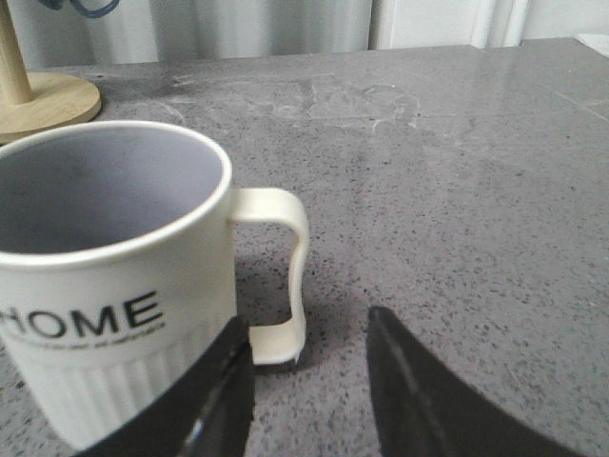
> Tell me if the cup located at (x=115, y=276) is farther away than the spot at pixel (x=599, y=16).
No.
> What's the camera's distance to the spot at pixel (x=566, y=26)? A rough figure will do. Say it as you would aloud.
Sixty-three centimetres.
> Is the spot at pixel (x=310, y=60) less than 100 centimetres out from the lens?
Yes.
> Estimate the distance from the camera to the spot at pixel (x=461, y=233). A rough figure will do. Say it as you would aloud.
Twenty-nine centimetres.
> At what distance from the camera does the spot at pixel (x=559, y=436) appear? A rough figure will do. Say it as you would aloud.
Eighteen centimetres.
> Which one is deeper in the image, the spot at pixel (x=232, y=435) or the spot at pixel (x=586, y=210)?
The spot at pixel (x=586, y=210).
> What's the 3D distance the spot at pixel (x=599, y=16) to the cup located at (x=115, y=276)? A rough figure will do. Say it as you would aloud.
Seventy-three centimetres.
